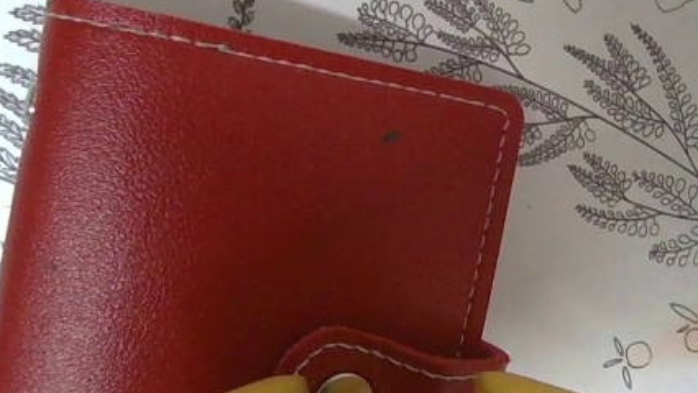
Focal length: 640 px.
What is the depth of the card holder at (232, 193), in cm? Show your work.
Real size ≈ 7.2 cm
Opposite edges: (3, 253), (485, 341)
Size in the image = √((485 - 3)² + (341 - 253)²) = 490 px
Distance = focal length × real size / size in the image = 640 × 7.2 / 490 = 9.4 cm
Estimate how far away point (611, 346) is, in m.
0.126
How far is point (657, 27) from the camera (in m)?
0.120
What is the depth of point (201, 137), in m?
0.089
